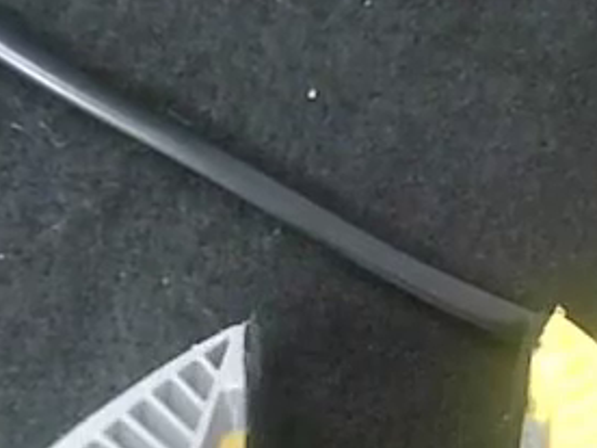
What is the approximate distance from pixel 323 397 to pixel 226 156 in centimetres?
3.4

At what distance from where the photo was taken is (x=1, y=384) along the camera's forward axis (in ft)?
0.42

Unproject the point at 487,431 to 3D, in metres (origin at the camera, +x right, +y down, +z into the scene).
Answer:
(0.025, 0.028, 0.130)

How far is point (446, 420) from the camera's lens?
130 mm

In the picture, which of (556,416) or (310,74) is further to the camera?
(310,74)

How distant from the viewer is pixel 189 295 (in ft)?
0.42

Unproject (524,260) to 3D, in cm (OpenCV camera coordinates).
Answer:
(3.0, 0.5, 12.8)

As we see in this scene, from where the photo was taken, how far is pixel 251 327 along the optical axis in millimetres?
125

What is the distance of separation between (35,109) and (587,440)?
77mm

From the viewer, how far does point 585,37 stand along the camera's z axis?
12.6 centimetres

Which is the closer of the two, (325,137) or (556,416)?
(556,416)

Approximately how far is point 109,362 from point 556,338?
0.186ft

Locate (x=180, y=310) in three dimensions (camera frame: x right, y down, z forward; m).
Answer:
(-0.015, 0.011, 0.128)

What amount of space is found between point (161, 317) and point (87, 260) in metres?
0.01

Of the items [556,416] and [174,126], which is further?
[174,126]

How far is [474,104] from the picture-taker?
126 millimetres

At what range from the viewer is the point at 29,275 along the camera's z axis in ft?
0.42

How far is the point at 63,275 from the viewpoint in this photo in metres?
0.13

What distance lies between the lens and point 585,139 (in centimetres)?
12.7
